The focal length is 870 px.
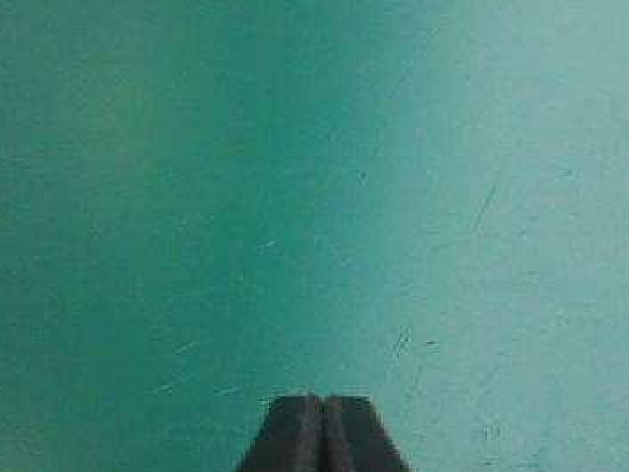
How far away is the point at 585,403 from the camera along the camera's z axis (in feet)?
1.250

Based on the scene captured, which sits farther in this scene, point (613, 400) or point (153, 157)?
point (153, 157)

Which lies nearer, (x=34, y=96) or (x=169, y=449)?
(x=169, y=449)

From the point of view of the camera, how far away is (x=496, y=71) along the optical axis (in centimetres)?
45.8

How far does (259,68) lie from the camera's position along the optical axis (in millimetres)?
490

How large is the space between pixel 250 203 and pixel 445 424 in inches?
5.94

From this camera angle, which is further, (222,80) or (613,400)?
(222,80)

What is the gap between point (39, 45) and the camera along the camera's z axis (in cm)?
52.9

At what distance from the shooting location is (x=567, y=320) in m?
0.397

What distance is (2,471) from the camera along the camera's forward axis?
41.9 cm

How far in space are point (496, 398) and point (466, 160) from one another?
0.121 metres

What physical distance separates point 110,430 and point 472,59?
0.864 ft

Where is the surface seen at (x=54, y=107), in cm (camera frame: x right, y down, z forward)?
(-15.1, -7.4, 50.7)

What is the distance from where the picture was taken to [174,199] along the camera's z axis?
46.4 cm

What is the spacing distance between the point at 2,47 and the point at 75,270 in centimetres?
16.7

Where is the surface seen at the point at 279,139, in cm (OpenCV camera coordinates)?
(-1.9, -5.2, 46.7)

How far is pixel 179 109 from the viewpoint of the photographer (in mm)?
488

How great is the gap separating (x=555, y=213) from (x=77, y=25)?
30.4cm

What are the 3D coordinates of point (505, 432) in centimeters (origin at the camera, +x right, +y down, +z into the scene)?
(8.3, 8.5, 38.2)

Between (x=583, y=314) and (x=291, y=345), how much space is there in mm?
135

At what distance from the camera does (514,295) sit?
1.333ft
